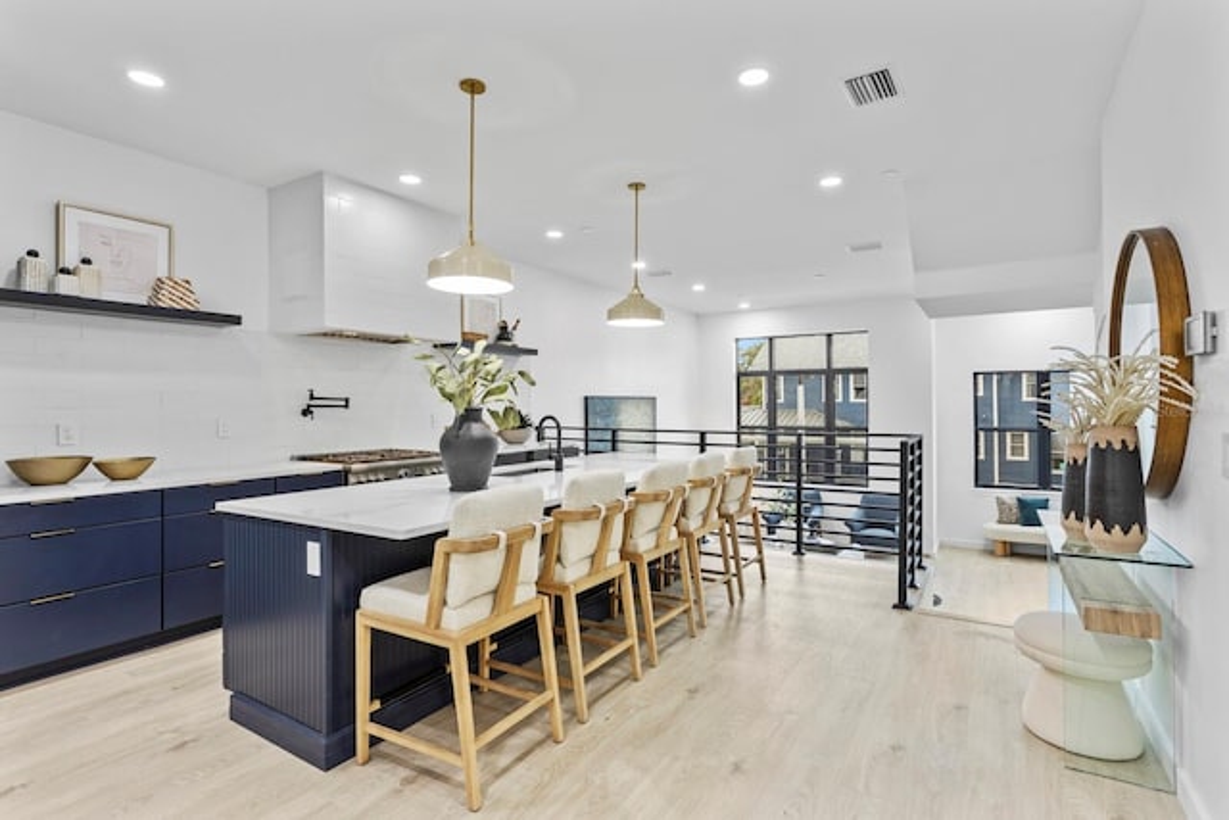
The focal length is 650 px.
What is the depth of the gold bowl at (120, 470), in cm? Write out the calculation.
Opposite edges: (92, 464), (156, 460)
Actual span ≈ 33.7 cm
Span in the image = √((156 − 92)² + (464 − 460)²) = 64 px
Distance from the camera = focal length × actual span ÷ span in the image = 650 × 33.7 ÷ 64 = 342.3 cm
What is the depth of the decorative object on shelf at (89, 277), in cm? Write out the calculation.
Opposite edges: (86, 256), (91, 298)
Actual span ≈ 22.2 cm
Span in the image = √((91 − 86)² + (298 − 256)²) = 42 px
Distance from the camera = focal length × actual span ÷ span in the image = 650 × 22.2 ÷ 42 = 343.6 cm
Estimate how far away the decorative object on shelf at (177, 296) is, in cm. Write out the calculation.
Opposite edges: (148, 296), (200, 302)
Actual span ≈ 30.6 cm
Span in the image = √((200 − 148)² + (302 − 296)²) = 52 px
Distance from the camera = focal length × actual span ÷ span in the image = 650 × 30.6 ÷ 52 = 382.5 cm
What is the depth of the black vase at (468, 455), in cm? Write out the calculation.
Opposite edges: (468, 407), (468, 492)
Actual span ≈ 38.5 cm
Span in the image = 492 − 407 = 85 px
Distance from the camera = focal length × actual span ÷ span in the image = 650 × 38.5 ÷ 85 = 294.4 cm
